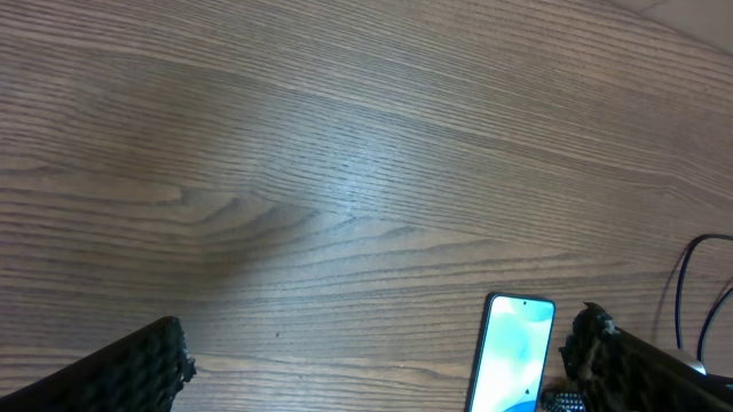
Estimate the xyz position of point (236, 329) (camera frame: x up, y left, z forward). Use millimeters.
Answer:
(-94, 101, 286)

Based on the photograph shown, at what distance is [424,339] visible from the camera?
334 millimetres

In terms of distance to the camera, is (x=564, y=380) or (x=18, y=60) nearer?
(x=18, y=60)

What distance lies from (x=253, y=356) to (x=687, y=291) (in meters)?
0.485

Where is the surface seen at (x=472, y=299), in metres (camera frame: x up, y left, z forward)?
(-0.086, -0.097, 0.345)

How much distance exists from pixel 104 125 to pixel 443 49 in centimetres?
26.7

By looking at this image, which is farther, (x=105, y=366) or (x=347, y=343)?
(x=347, y=343)

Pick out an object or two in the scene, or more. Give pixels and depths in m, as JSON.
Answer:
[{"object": "phone", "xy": [512, 355], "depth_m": 0.353}]

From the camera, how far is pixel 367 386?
32.0 centimetres

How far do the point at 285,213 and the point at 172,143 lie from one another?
9.5cm

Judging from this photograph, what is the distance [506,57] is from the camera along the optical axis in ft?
1.113

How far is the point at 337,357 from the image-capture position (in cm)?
31.1

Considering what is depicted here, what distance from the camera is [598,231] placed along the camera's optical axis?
384mm

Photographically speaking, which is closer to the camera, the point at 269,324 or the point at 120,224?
the point at 120,224

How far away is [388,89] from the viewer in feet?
1.012

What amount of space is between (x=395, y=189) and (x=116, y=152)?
0.682 feet

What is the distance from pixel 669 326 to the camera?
426 millimetres

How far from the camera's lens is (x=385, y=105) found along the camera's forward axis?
309 millimetres
